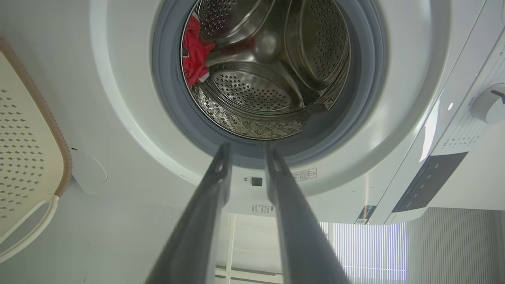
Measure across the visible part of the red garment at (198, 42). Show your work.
Real size ≈ 15.0 cm
Endpoints: (197, 80), (199, 20)
Size in pixels = √((199 - 197)² + (80 - 20)²) = 60 px
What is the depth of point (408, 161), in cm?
33.3
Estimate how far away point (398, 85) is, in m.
0.28
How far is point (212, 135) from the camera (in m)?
0.40
